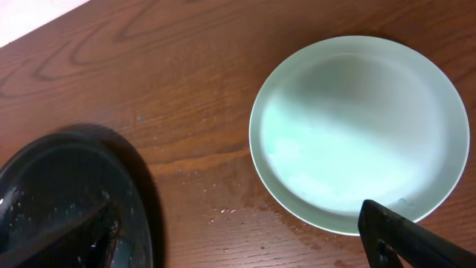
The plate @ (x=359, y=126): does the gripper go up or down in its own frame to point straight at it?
Down.
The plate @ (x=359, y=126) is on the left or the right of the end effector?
Right.
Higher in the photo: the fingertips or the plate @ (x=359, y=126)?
The plate @ (x=359, y=126).
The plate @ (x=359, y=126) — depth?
24 centimeters.
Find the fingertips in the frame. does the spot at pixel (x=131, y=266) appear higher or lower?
Lower.
